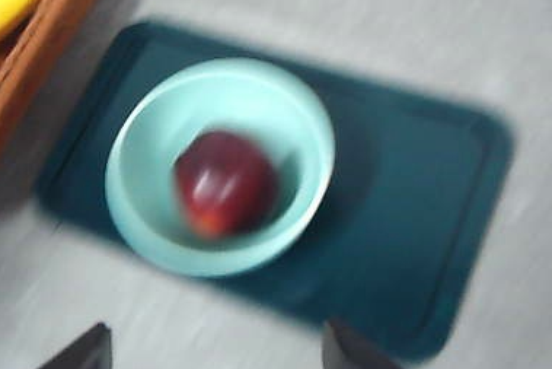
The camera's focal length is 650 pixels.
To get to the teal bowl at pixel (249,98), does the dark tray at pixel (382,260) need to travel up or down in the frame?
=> Up
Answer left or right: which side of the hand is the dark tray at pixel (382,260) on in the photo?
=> Right
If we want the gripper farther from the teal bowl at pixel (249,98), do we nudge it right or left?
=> Left
